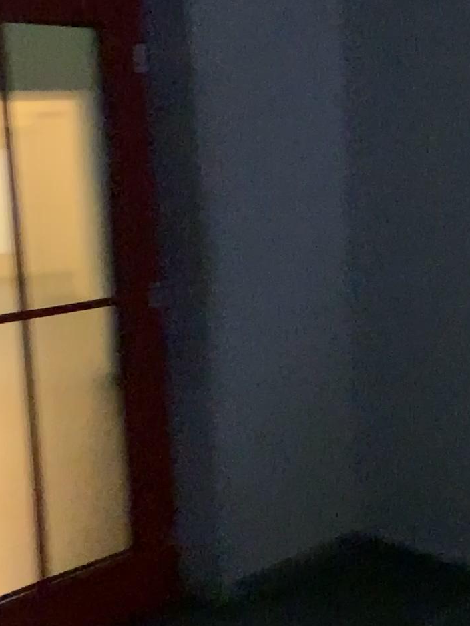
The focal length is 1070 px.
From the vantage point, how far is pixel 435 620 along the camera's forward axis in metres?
3.48

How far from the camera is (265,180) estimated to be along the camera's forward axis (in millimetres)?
3773

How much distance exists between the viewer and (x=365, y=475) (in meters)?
4.10

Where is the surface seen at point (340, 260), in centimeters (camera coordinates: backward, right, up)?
(-402, 40, 20)

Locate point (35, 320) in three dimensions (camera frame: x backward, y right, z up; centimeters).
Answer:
(-331, -62, -2)

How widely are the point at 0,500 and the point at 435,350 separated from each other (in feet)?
5.15

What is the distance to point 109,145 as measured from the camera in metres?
3.49

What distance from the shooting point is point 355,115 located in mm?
3892

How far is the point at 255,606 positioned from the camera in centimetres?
369

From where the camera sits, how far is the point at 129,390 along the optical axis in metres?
3.59

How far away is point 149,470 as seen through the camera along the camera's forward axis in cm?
364

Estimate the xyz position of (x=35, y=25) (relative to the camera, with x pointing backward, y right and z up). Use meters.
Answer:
(-3.22, -0.60, 0.86)

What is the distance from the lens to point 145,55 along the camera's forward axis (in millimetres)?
3467
